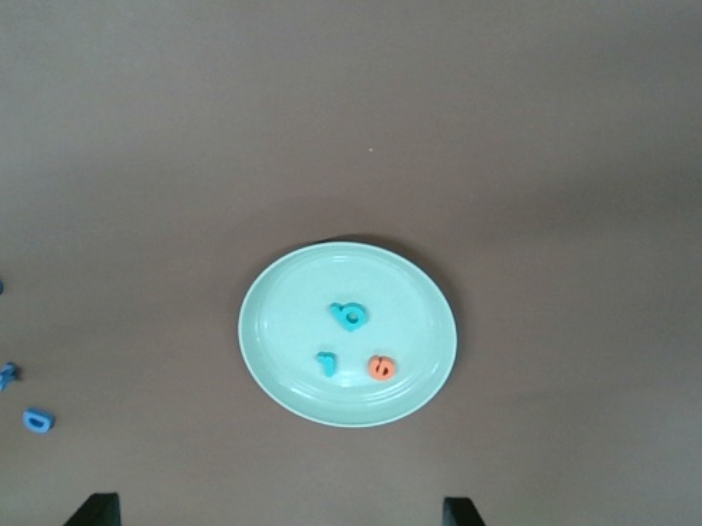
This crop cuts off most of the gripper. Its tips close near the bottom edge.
> Can you confirm the jaws are lined up with the blue plate @ column 289, row 325 to within 3 centimetres?
Yes.
> What's the approach-axis offset to the blue plate @ column 289, row 325 from the fingertips? A rough figure will do. Spell it out.
Thirty-six centimetres.
